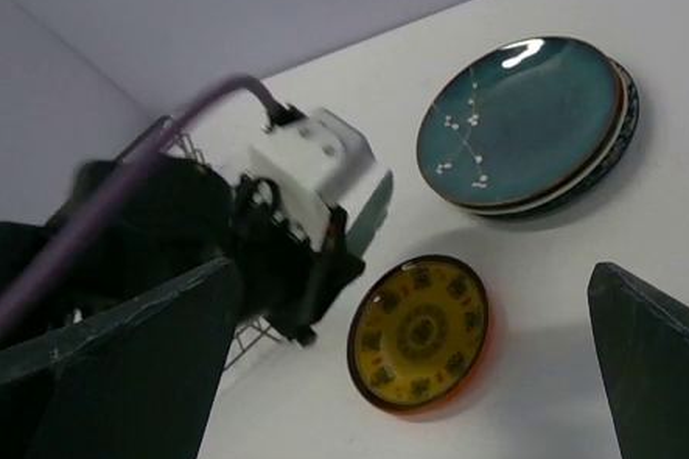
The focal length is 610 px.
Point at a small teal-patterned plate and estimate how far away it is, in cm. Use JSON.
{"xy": [517, 125], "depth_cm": 62.9}
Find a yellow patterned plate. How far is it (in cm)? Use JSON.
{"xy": [423, 319], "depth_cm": 57.6}
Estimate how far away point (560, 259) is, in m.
0.55
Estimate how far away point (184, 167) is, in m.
0.29
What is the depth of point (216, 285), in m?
0.14
